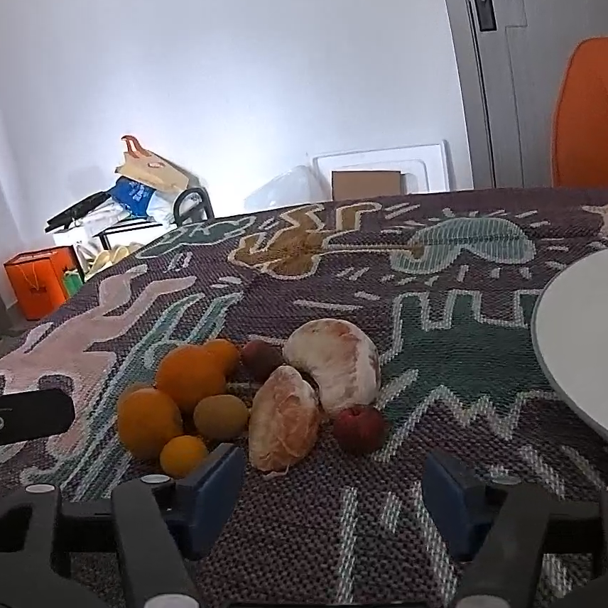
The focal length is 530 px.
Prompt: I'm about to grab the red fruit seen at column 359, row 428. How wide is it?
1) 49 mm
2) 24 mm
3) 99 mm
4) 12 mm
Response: 2) 24 mm

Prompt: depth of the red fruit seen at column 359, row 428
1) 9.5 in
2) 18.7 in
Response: 1) 9.5 in

